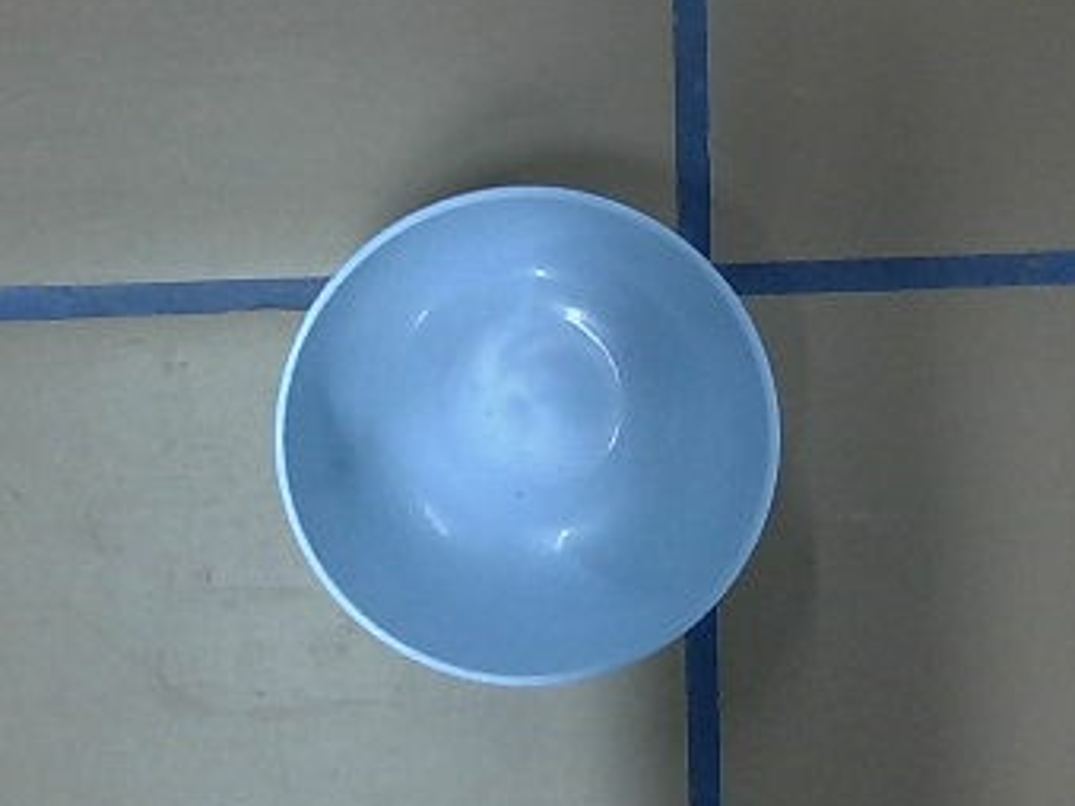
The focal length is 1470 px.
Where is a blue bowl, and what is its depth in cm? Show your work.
Position in the image: (527, 407)
Edge pixels: (277, 436), (778, 436)
Size in the image = 778 - 277 = 501 px
Real size: about 14.2 cm
Distance from the camera = focal length * real size / size in the image = 1470 * 14.2 / 501 = 41.7 cm
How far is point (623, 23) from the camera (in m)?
0.43
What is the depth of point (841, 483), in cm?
45.4
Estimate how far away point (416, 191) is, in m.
0.44
